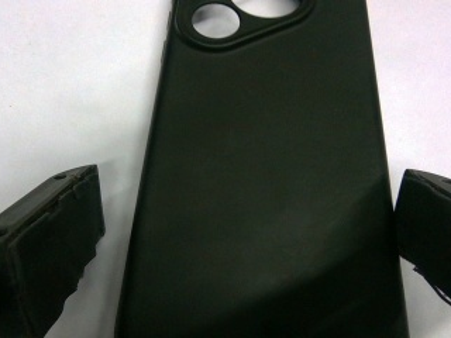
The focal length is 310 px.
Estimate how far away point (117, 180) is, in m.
0.10
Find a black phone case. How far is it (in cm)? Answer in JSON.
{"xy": [262, 259], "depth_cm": 7.9}
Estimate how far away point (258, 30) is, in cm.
11.1
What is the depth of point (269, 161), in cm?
9.0
